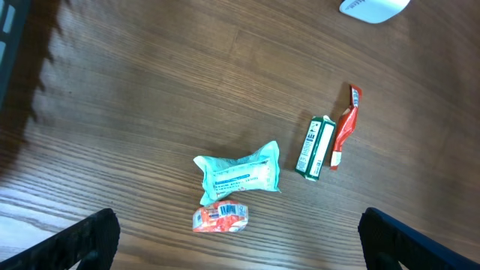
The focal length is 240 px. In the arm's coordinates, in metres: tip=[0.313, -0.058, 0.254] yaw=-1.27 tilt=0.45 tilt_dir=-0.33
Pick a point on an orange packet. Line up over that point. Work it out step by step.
Orange packet: pixel (222, 217)
Where the gripper would land: (189, 141)
Error right in the picture: about 0.039 m
Error up in the picture: about -0.100 m
Picture right, in the arm's axes = (cos(yaw), sin(yaw)) = (cos(-1.27), sin(-1.27)) = (0.296, -0.955)
Picture up, in the arm's axes = (-sin(yaw), cos(yaw)) = (0.955, 0.296)
Move = error right * picture right + error up * picture up = 0.039 * (0.296, -0.955) + (-0.100) * (0.955, 0.296) = (-0.084, -0.067) m
Goal = tip + move = (0.313, -0.058) + (-0.084, -0.067) = (0.229, -0.125) m
Distance to move = sqrt((-0.084)^2 + (-0.067)^2) = 0.107 m
Lined up to begin with (within 0.02 m)? 0.107 >= 0.02, so no
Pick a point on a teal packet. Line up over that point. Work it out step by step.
Teal packet: pixel (250, 172)
Where the gripper would land: (189, 141)
Error right in the picture: about 0.079 m
Error up in the picture: about -0.040 m
Picture right, in the arm's axes = (cos(yaw), sin(yaw)) = (cos(-1.27), sin(-1.27)) = (0.296, -0.955)
Picture up, in the arm's axes = (-sin(yaw), cos(yaw)) = (0.955, 0.296)
Move = error right * picture right + error up * picture up = 0.079 * (0.296, -0.955) + (-0.040) * (0.955, 0.296) = (-0.015, -0.087) m
Goal = tip + move = (0.313, -0.058) + (-0.015, -0.087) = (0.298, -0.145) m
Distance to move = sqrt((-0.015)^2 + (-0.087)^2) = 0.088 m
Lined up to begin with (within 0.02 m)? 0.088 >= 0.02, so no
